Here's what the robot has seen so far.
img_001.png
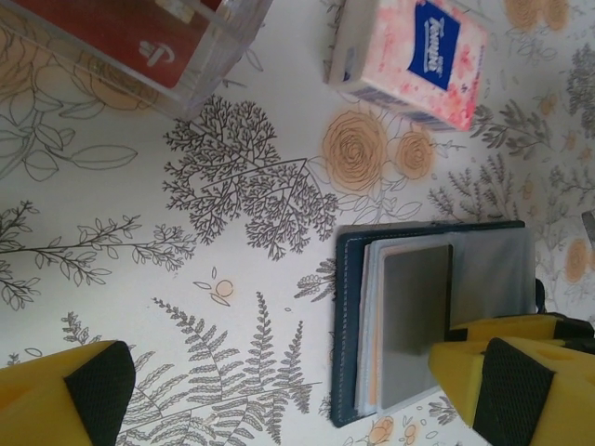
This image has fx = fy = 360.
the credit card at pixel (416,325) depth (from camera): 7.9 inches
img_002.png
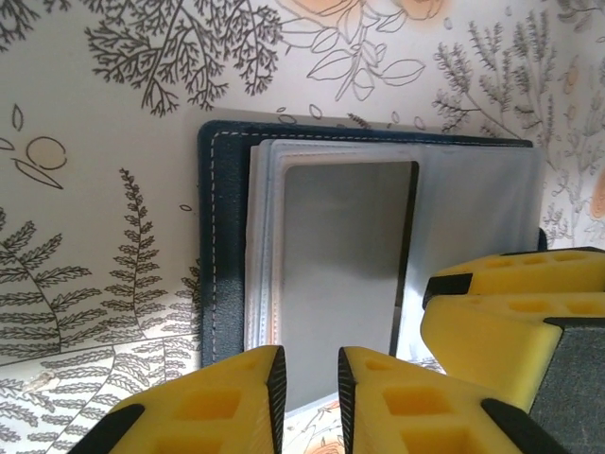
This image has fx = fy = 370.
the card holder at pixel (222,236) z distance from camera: 4.1 inches
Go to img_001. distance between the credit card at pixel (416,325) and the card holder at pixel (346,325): 1.8 inches
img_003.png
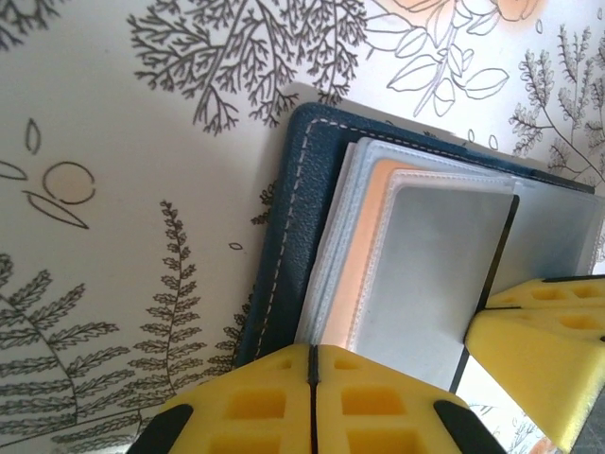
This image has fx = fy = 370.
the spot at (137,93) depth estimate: 2.4 inches
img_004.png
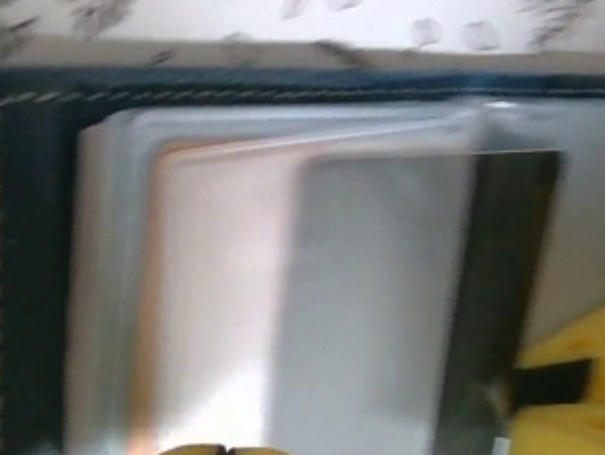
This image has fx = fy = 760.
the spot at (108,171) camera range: 3.5 inches
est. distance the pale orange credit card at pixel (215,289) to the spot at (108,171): 0.9 inches
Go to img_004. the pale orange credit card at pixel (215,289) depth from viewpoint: 4.1 inches
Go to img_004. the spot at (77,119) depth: 3.5 inches
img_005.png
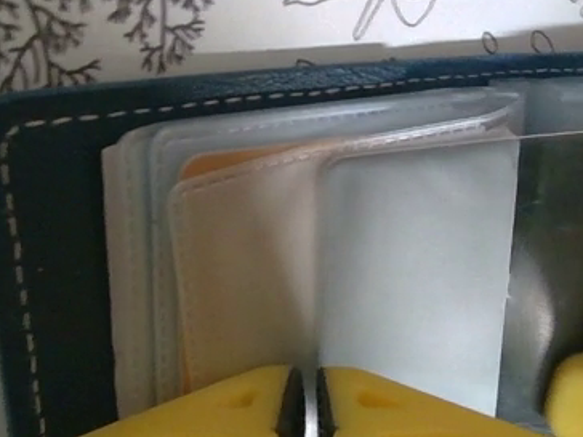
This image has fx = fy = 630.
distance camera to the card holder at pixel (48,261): 2.9 inches
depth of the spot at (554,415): 4.5 inches
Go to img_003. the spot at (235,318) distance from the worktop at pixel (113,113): 2.0 inches
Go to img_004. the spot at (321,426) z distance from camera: 4.9 inches
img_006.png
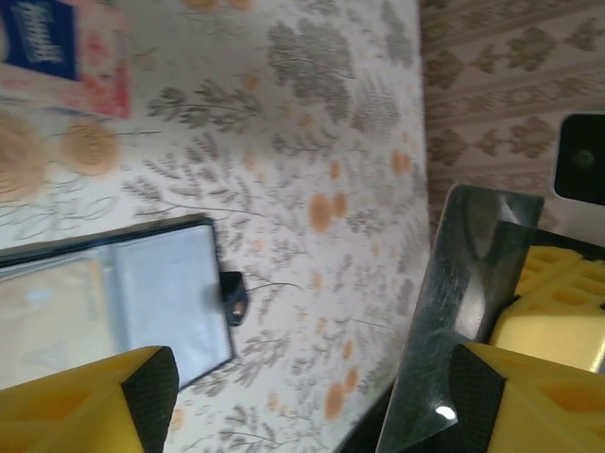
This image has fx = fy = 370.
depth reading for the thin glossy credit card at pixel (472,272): 4.5 inches
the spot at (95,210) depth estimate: 7.7 inches
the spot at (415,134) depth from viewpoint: 23.7 inches
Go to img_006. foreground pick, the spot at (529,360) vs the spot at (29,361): the spot at (529,360)
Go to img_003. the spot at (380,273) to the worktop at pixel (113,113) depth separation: 1.4 inches
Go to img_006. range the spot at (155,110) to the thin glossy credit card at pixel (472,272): 7.8 inches
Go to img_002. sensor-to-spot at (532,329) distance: 3.5 inches
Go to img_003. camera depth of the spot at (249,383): 2.8 inches
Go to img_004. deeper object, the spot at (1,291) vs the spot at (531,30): the spot at (531,30)
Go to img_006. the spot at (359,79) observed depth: 17.4 inches
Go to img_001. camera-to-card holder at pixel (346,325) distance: 7.2 inches
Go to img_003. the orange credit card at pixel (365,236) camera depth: 3.6 inches
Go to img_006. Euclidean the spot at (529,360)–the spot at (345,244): 13.2 inches
